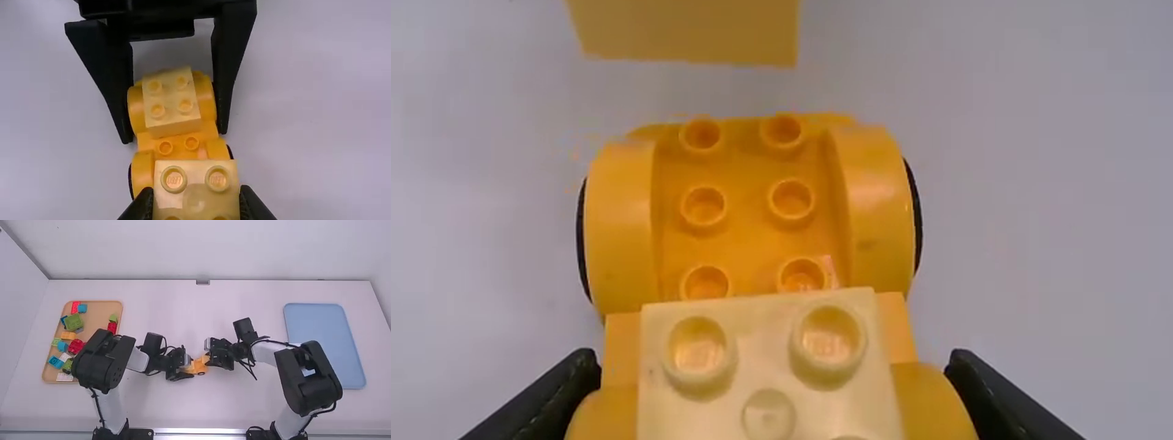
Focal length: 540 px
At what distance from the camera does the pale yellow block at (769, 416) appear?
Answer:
About 0.066 meters.
